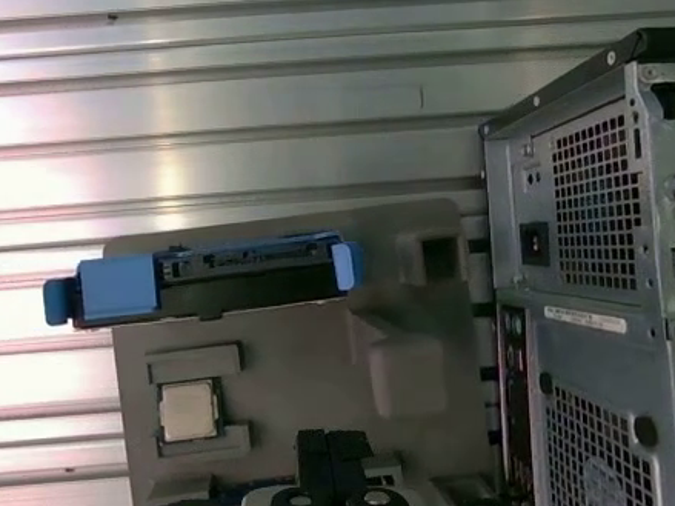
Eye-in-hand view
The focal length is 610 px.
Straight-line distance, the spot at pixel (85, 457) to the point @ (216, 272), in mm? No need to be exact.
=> I get 217 millimeters.
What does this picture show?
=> It shows computer parts on a grey tray beside a metal computer case, with a gripper at the bottom of the view.
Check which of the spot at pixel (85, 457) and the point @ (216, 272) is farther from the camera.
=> The spot at pixel (85, 457) lies farther out.
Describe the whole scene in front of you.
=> A grey tray rests on a ribbed metal surface, holding a square silver-topped chip and a long black and blue part. An open-looking metal computer case with perforated grilles stands on the right. Dark gripper fingers reach in from the bottom edge.
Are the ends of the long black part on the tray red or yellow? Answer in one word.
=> Blue
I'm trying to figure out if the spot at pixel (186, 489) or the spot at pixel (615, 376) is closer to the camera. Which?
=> The closer one is the spot at pixel (615, 376).
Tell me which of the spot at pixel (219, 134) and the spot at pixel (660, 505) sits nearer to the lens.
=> Should be the spot at pixel (660, 505).
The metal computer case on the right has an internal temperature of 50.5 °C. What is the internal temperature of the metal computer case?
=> It is 50.5 °C.
